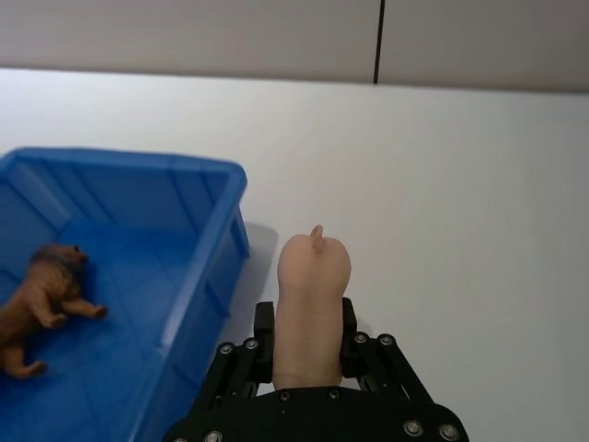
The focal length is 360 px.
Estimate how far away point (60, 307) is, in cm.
22.4
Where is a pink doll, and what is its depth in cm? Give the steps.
Pixel: (312, 286)
Edges: (277, 306), (340, 309)
Size in the image = sqrt((340 - 277)^2 + (309 - 306)^2) = 63 px
Physical size ≈ 2.6 cm
Distance = focal length * physical size / size in the image = 360 * 2.6 / 63 = 14.9 cm
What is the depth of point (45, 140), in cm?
38.8
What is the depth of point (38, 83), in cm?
46.3
